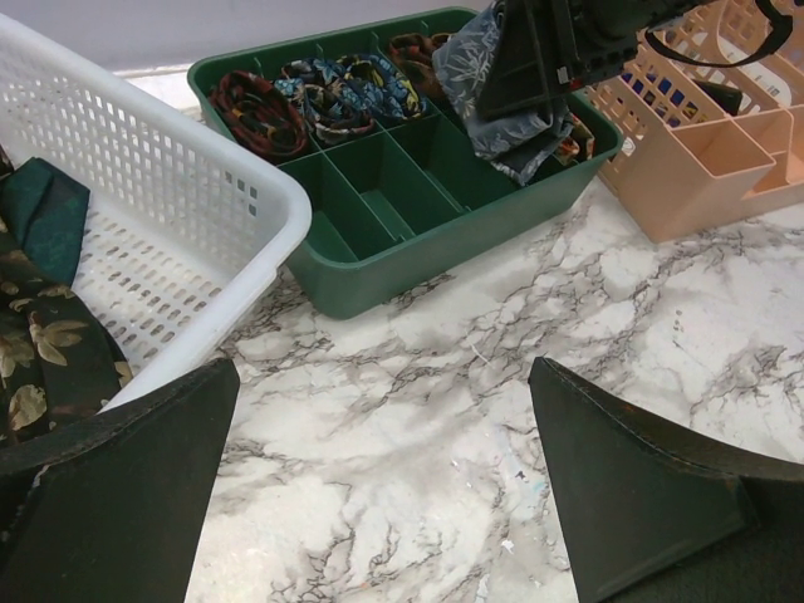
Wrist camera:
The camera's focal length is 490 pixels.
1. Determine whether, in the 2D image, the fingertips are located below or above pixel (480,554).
In the 2D image, the fingertips are above pixel (480,554).
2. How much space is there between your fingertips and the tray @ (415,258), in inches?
Around 8.3 inches, I'd say.
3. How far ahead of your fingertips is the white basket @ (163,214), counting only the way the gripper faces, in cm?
21.4 centimeters more.
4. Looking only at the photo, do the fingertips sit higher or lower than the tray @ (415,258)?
In the photo, the fingertips appear lower than the tray @ (415,258).
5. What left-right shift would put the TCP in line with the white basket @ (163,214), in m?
Maybe 0.178 meters to the left.
